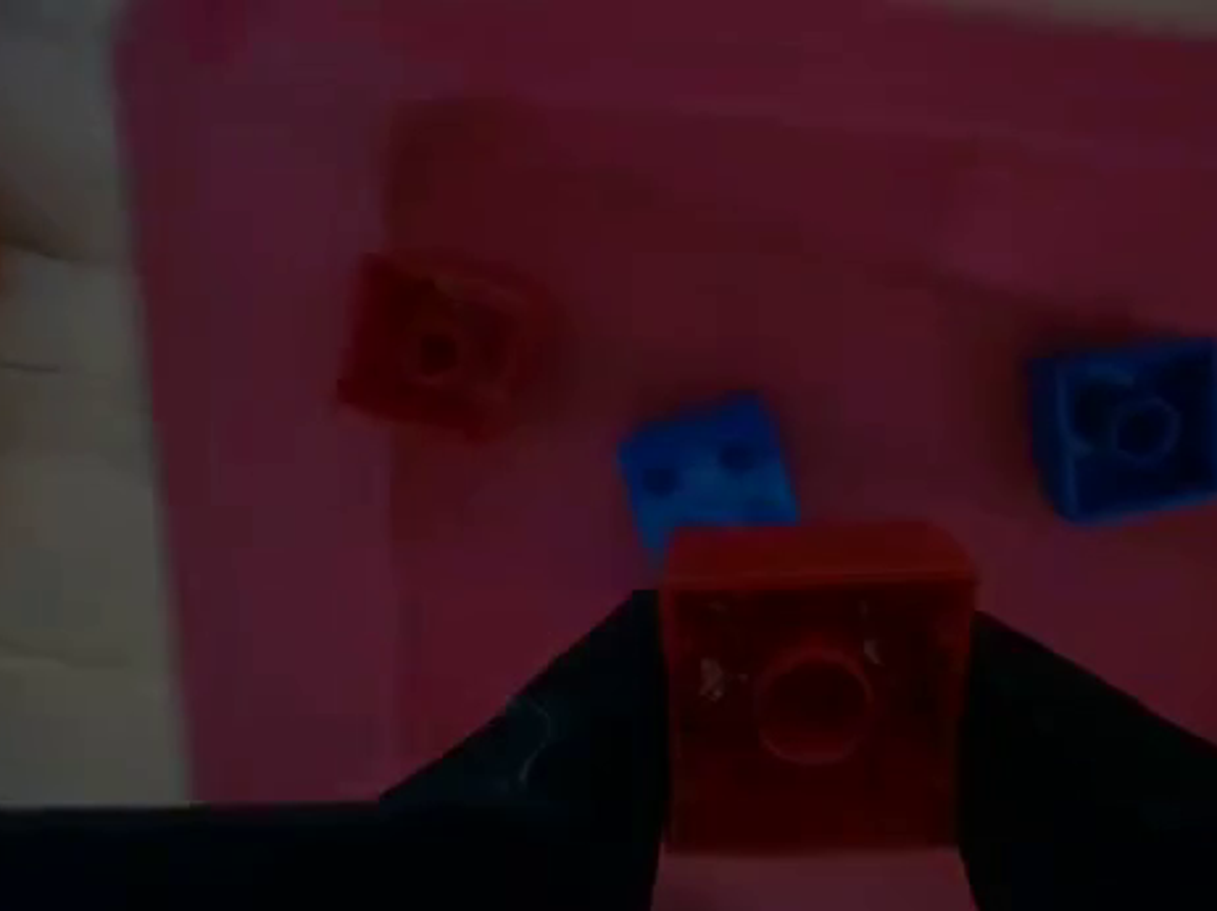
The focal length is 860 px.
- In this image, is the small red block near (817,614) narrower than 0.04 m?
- yes
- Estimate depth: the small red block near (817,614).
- 0.083 m
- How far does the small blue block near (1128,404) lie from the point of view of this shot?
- 0.171 m
